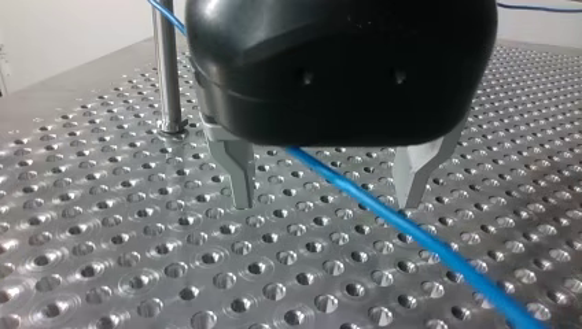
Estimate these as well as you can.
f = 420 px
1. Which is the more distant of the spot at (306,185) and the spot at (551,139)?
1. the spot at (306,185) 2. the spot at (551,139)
2. the spot at (551,139)
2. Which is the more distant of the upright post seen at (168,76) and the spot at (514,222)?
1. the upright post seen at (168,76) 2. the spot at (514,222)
1. the upright post seen at (168,76)
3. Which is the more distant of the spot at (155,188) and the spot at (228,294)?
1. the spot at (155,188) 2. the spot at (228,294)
1. the spot at (155,188)
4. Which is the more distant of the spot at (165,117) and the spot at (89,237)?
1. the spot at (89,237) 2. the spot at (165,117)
2. the spot at (165,117)
